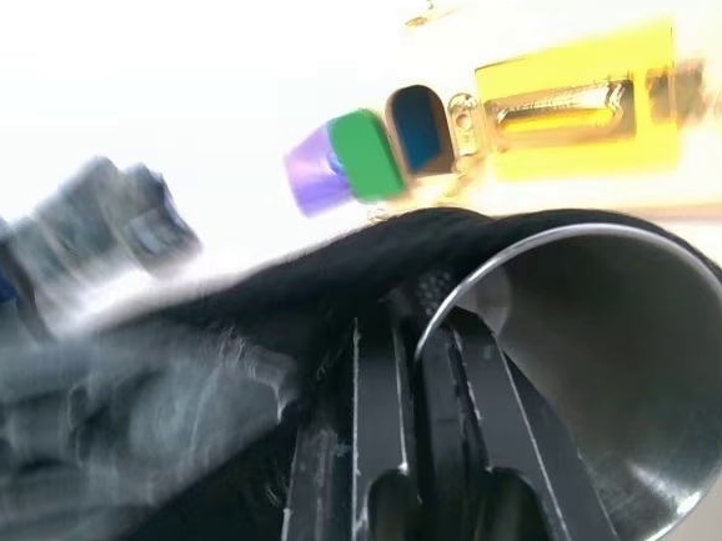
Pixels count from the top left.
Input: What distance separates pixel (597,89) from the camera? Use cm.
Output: 22.9 centimetres.
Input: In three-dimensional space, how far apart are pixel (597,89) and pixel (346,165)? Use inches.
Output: 5.9 inches.
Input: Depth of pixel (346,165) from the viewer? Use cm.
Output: 31.9 centimetres.
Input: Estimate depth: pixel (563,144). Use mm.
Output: 251 millimetres.
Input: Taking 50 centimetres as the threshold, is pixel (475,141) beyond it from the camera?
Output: No.
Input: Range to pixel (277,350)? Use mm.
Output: 78 millimetres.
